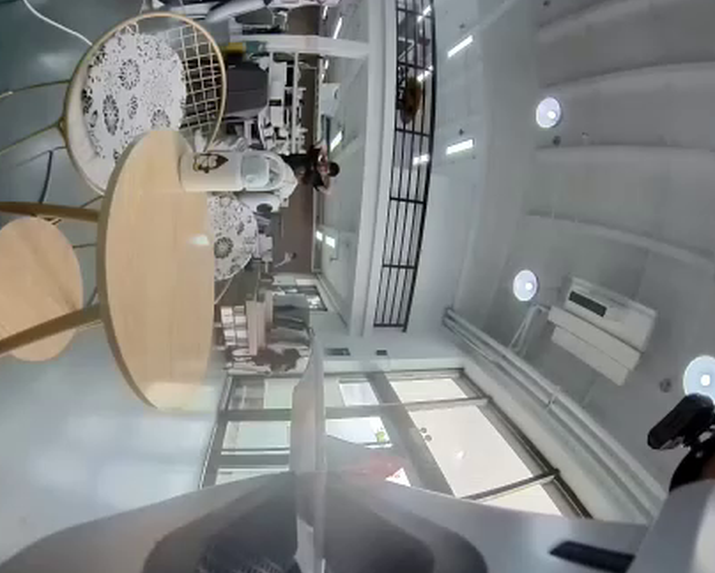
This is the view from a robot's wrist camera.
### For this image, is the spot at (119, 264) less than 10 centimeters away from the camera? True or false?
False.

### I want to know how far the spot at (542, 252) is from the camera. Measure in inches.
175.9 inches.

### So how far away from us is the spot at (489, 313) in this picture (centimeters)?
537.5 centimeters.

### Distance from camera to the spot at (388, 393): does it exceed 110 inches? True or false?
True.

